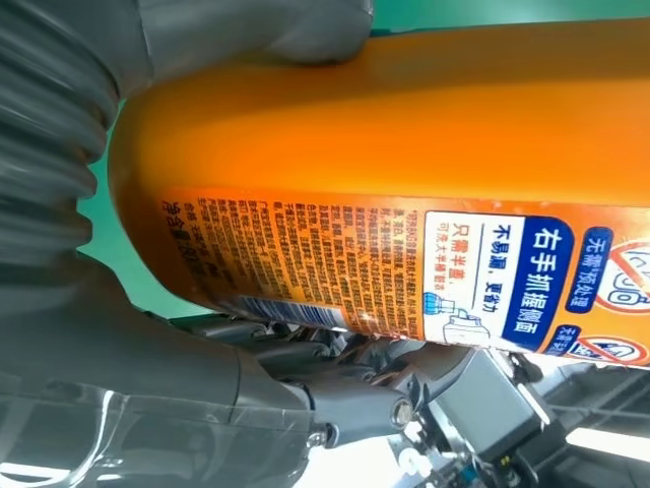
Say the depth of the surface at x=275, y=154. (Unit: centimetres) Roughly 8.3 centimetres.
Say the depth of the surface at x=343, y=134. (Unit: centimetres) Roughly 7.9 centimetres.
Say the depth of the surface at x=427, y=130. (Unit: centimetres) Roughly 7.5 centimetres.
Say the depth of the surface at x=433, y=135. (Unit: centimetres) Roughly 7.5 centimetres.
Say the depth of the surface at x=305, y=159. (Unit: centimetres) Roughly 8.1 centimetres.
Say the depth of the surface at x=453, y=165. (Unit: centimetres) Roughly 7.3 centimetres.
